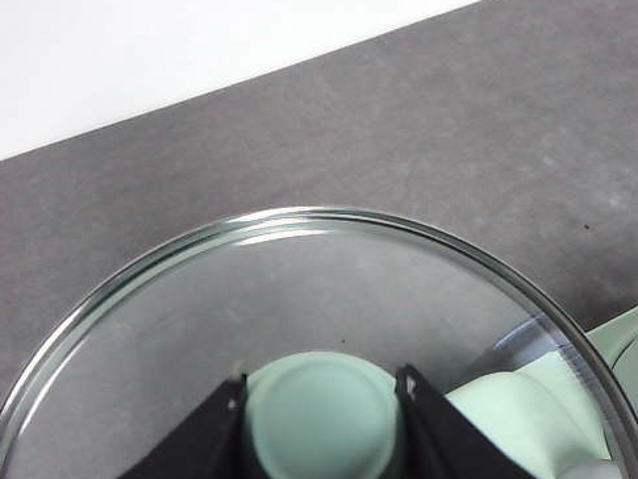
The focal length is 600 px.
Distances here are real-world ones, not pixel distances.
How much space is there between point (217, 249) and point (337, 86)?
0.440 metres

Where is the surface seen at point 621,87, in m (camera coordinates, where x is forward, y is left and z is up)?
(0.579, -0.292, 0.147)

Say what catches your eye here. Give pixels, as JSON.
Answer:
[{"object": "glass disc", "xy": [155, 323]}]

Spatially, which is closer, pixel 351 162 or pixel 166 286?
pixel 166 286

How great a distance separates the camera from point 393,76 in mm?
590

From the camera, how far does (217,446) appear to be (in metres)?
0.091

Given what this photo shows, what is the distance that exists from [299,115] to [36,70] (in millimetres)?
221

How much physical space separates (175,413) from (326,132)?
0.299 meters

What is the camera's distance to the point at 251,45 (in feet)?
1.834

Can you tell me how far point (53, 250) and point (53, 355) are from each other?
351mm

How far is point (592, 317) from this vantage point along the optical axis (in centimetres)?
43.9

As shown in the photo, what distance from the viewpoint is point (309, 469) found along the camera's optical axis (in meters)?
0.099

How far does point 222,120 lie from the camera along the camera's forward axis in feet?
1.818

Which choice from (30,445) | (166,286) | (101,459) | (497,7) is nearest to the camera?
(30,445)

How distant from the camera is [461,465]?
83 millimetres

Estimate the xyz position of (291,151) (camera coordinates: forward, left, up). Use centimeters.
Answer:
(53.3, 2.5, 7.8)

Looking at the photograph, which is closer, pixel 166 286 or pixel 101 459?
pixel 166 286

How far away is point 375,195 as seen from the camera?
50.4cm
